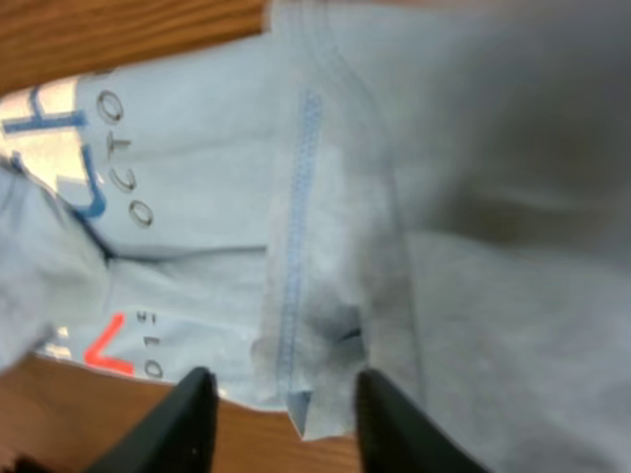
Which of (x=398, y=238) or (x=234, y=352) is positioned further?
(x=234, y=352)

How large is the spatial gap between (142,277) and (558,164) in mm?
178

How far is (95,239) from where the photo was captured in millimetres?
227

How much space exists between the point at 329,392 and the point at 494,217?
84 mm

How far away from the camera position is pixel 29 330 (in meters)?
0.259

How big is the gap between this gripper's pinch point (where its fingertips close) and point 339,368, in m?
0.064

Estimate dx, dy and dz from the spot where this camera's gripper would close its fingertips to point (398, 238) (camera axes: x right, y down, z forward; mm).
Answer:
(36, -34, 56)

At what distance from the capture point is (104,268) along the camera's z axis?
0.217 metres

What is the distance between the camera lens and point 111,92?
0.188 metres

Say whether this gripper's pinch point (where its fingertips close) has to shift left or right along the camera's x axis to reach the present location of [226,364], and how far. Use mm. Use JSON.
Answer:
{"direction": "left", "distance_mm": 37}

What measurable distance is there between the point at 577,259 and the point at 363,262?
0.065 meters

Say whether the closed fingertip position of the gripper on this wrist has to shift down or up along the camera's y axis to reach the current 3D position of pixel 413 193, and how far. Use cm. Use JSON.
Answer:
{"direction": "up", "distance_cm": 4.9}

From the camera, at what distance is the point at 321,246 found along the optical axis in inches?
6.26

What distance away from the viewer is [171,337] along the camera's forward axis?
0.224 m

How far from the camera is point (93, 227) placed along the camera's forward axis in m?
0.224

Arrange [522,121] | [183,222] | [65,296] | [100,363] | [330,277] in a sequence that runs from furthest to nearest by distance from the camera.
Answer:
1. [100,363]
2. [65,296]
3. [183,222]
4. [330,277]
5. [522,121]

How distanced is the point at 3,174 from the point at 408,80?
0.721 ft

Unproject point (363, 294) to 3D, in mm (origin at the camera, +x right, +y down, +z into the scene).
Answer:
(16, 20, 150)

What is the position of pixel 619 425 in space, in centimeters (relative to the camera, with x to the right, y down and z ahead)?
(9.5, 5.9, 14.0)

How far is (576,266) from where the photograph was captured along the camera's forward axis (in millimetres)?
134

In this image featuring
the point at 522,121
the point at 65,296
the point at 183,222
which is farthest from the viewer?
the point at 65,296

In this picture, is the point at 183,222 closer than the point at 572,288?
No

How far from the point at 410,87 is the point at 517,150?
38mm

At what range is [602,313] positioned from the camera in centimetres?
13.4

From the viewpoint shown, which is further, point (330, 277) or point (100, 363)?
point (100, 363)

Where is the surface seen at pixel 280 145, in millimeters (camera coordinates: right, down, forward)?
(-13, -35, 160)

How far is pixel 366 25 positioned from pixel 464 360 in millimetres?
115
